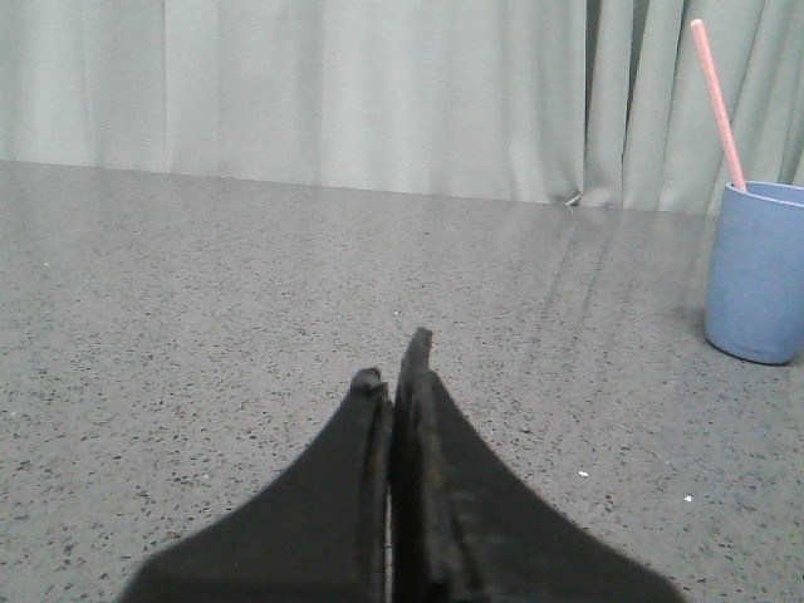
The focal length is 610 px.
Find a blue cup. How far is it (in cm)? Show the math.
Position in the image: (755, 295)
Edges: (755, 182), (755, 361)
Size in the image = 361 − 182 = 179 px
Physical size ≈ 11.9 cm
Distance from the camera = focal length × physical size ÷ size in the image = 610 × 11.9 ÷ 179 = 40.6 cm
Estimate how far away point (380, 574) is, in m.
0.066
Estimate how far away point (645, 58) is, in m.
0.760
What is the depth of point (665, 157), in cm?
81.1
